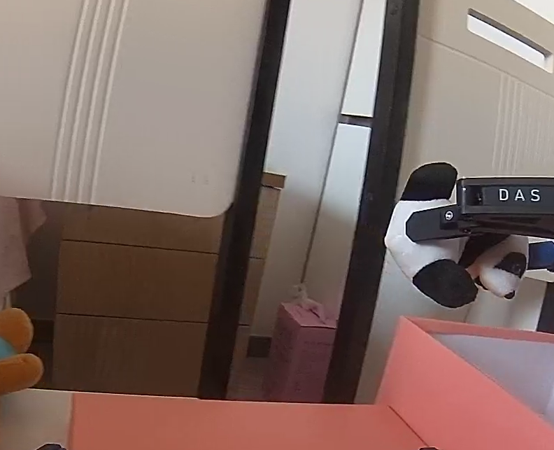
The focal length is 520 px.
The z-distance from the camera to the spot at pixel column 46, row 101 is 43.4 cm.
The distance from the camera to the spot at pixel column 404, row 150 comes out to 53.7 cm.
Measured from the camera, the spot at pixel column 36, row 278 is 103.7 cm away.
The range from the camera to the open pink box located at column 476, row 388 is 40.0 cm.
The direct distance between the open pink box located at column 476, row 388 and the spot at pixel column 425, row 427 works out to 7.9 cm.
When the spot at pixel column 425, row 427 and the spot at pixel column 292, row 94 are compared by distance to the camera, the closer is the spot at pixel column 425, row 427.
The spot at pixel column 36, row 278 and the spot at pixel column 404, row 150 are 83.8 cm apart.
